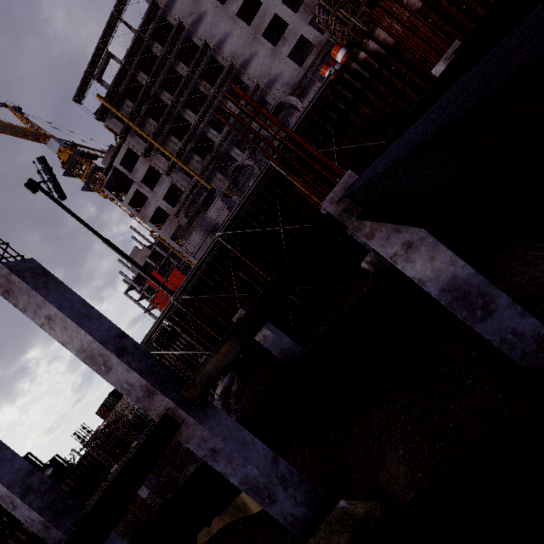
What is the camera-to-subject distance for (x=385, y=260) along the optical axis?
8711 mm

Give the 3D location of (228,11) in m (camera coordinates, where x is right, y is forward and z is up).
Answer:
(-5.31, 32.97, 31.58)

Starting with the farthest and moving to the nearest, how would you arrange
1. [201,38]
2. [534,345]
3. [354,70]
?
[201,38] > [354,70] > [534,345]

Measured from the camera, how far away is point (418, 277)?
3.89 m

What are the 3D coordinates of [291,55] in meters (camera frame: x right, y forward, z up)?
(2.44, 34.72, 27.61)

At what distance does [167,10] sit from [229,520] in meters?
49.5

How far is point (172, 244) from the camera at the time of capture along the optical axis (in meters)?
40.4

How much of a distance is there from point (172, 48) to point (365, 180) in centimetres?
4336

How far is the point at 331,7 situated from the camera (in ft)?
39.6

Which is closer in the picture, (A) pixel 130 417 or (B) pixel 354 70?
(B) pixel 354 70

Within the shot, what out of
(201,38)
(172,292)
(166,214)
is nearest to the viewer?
(172,292)

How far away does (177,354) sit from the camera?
25641mm

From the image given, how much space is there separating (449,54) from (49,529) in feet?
51.3

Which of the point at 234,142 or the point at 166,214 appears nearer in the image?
the point at 234,142

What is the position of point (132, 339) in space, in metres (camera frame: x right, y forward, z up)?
(-2.89, 5.62, -1.40)

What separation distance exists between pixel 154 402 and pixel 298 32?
41.3 metres

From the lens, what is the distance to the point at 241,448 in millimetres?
5230

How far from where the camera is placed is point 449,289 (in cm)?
386

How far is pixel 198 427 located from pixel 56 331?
326 centimetres

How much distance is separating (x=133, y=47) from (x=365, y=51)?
36922 mm

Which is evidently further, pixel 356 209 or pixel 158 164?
pixel 158 164

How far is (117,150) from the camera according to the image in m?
43.6

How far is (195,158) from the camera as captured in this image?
37250mm
